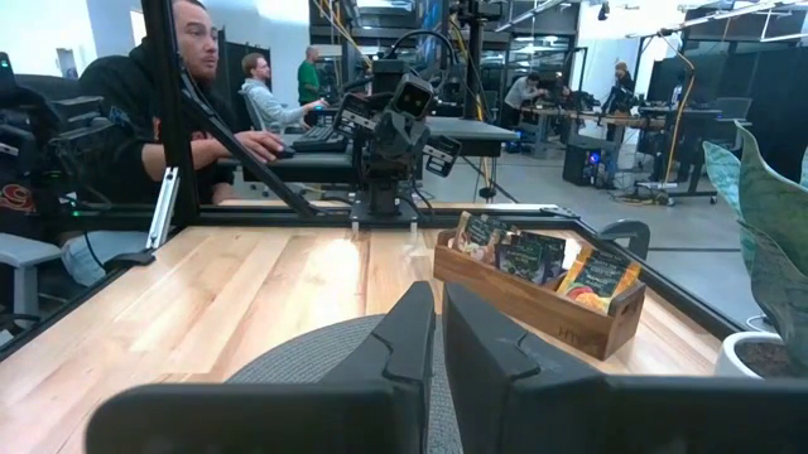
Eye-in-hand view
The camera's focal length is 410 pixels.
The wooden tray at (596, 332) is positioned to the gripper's right.
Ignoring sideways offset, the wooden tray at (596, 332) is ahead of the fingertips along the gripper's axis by 24 centimetres.
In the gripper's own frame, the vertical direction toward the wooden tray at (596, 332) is down.
